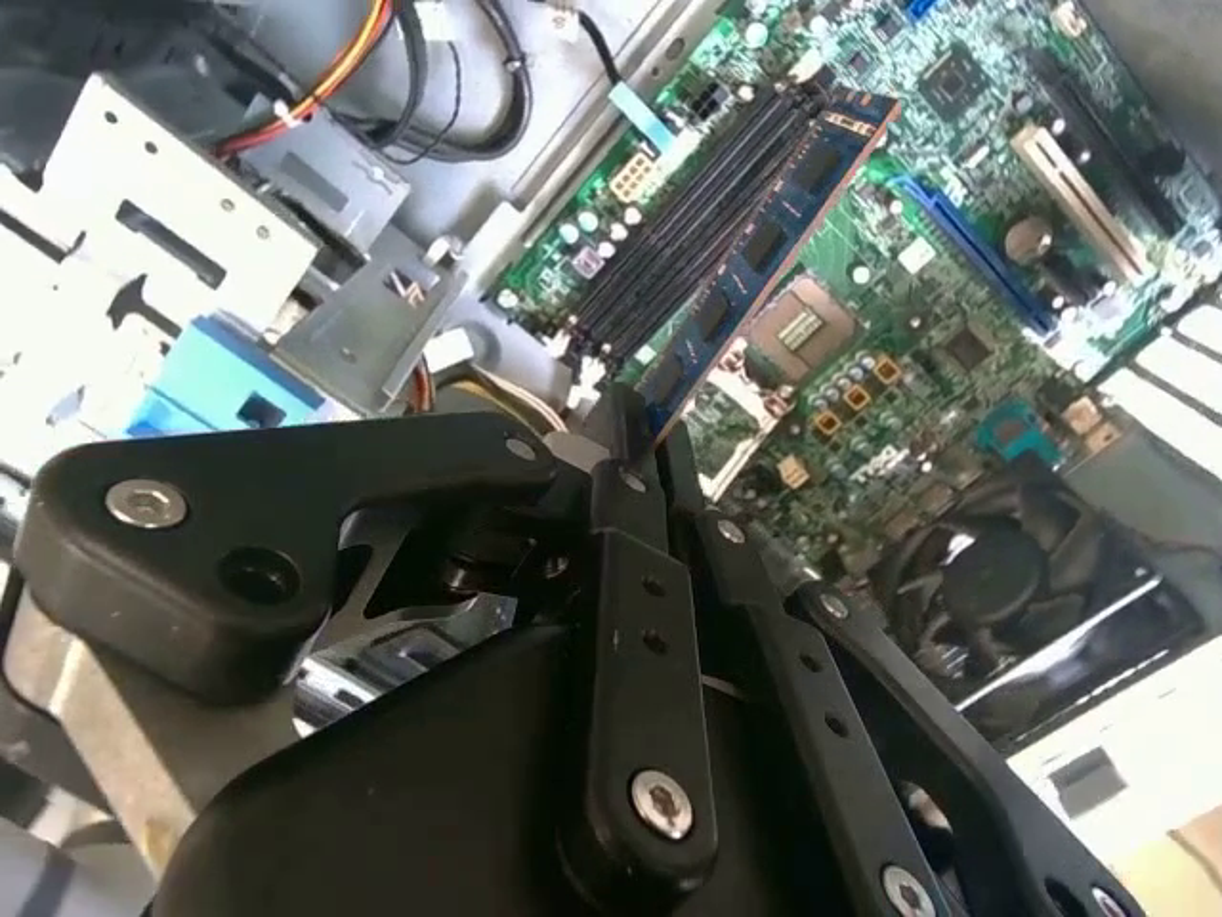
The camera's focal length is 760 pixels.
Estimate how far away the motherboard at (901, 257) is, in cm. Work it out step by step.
Physical span ≈ 25.2 cm
Edge pixels: (680, 72), (1116, 438)
Apparent span = sqrt((1116 - 680)^2 + (438 - 72)^2) = 569 px
Distance = focal length * physical span / apparent span = 760 * 25.2 / 569 = 33.7 cm
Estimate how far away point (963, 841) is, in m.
0.086
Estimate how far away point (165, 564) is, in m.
0.064
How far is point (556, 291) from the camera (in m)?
0.345
